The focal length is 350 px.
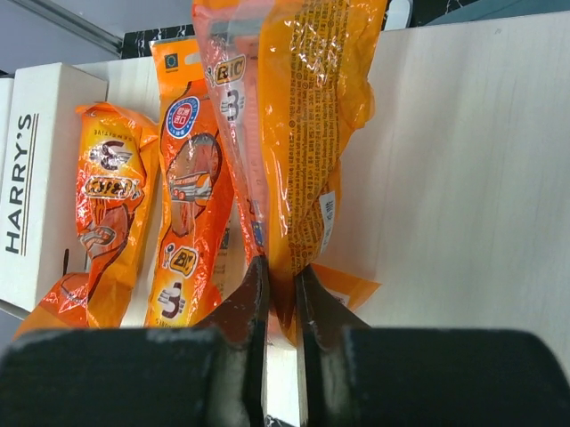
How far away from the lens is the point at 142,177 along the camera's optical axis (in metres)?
0.21

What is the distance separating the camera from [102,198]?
21.9cm

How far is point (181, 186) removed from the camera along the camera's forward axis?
18.5 cm

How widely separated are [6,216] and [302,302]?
249 mm

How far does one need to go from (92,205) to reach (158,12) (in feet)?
1.98

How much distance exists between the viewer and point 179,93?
0.19 meters

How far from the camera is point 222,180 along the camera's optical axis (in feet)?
0.55

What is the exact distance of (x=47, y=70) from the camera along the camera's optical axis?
0.23 meters

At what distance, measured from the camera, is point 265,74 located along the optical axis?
0.330ft

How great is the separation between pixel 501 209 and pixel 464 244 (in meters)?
0.02

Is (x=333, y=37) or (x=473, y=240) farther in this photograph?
(x=473, y=240)

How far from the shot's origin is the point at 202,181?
0.562 feet

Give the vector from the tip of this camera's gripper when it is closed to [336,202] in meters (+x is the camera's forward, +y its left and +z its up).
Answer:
(-0.031, -0.018, 0.024)

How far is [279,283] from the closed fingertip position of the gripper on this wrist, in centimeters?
3.3

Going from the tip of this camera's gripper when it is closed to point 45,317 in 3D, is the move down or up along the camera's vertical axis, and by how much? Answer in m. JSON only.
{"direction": "down", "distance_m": 0.043}

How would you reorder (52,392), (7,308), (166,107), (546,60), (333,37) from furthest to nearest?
(7,308) > (166,107) > (546,60) > (333,37) > (52,392)

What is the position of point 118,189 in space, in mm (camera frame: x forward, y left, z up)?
(217, 107, 18)

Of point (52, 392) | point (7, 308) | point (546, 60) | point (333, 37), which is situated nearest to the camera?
point (52, 392)

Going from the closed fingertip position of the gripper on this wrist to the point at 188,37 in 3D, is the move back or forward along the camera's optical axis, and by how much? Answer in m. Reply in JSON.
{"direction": "forward", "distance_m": 0.046}

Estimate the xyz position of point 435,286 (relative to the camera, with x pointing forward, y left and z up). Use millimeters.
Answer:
(148, -62, -29)

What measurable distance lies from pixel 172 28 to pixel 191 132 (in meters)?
0.66

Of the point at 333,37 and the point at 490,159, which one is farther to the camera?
the point at 490,159

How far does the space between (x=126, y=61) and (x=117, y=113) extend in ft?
0.18

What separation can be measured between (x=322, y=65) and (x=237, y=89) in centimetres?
3.0

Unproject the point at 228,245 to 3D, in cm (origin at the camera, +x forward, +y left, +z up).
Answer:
(18.8, 3.2, -1.5)

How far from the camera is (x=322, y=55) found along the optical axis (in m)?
0.10

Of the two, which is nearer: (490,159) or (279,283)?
(279,283)
